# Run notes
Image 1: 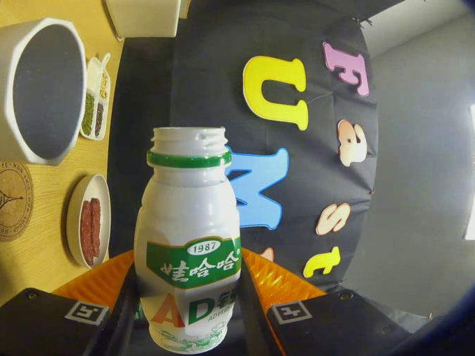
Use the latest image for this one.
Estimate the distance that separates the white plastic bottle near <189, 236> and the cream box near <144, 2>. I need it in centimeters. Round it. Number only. 51
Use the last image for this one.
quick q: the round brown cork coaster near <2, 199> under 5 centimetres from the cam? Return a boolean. False
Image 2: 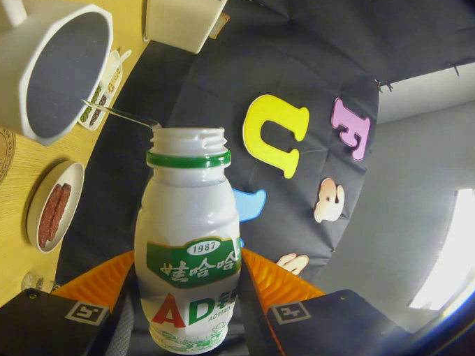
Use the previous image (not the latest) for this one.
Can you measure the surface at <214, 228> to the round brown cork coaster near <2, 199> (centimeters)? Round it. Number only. 18
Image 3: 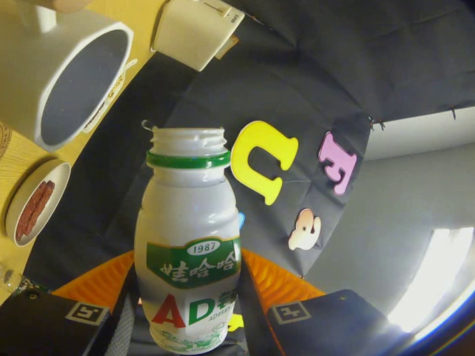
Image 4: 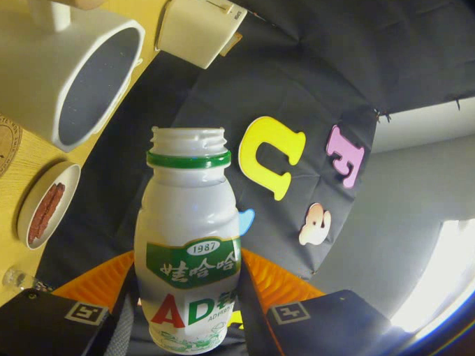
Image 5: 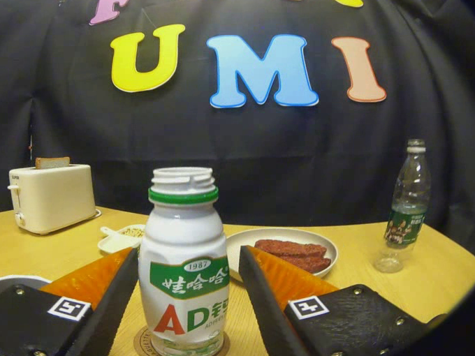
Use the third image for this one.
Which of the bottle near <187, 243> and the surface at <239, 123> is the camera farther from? surface at <239, 123>
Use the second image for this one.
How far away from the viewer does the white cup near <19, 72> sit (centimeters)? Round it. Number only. 4
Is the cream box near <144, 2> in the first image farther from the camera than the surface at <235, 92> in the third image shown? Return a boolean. False
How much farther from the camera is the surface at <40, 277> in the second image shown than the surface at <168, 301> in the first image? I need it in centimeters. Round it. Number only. 16
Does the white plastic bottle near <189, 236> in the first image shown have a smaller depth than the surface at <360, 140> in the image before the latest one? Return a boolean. True
